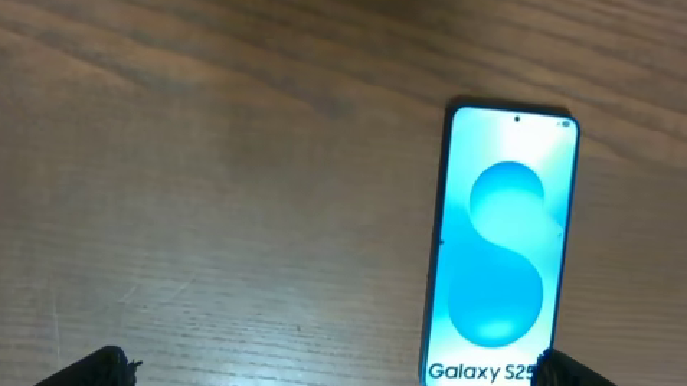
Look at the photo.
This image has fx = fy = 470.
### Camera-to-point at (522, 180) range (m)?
About 0.254 meters.

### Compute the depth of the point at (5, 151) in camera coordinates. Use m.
About 0.217 meters.

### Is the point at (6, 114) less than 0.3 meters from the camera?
Yes.

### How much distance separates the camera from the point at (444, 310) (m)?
About 0.252 meters.

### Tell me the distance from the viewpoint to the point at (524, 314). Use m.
About 0.259 meters.

